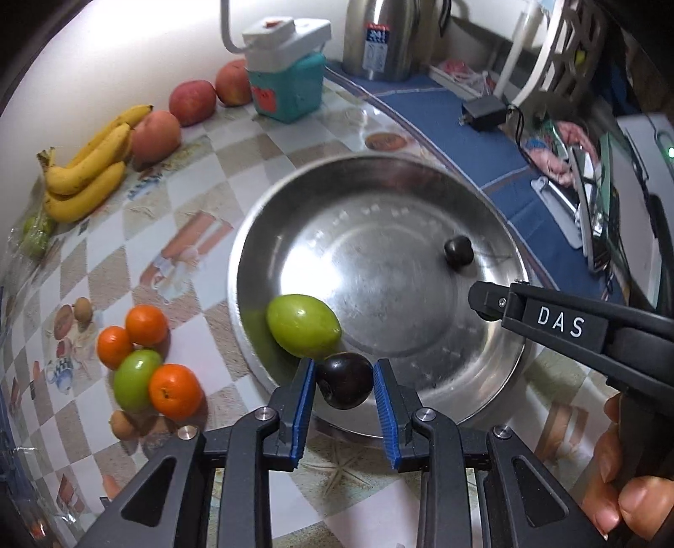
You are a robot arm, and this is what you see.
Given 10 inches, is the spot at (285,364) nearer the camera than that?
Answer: Yes.
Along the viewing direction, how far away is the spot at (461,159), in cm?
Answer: 26.3
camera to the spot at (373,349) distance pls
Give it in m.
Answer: 0.184
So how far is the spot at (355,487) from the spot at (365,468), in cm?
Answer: 1.7
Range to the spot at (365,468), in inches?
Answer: 6.0
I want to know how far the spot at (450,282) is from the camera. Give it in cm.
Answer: 20.5
